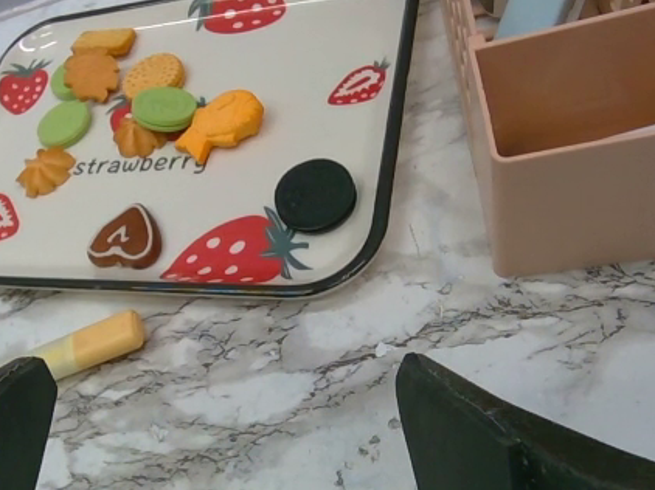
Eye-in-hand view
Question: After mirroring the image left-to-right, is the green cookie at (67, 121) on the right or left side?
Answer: Right.

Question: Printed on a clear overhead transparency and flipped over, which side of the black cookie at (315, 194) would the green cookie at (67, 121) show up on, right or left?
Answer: Right.

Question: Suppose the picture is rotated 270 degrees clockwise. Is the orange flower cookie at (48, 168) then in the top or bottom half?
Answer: Bottom.

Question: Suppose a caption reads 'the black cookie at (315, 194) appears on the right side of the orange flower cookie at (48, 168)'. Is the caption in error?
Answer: No.

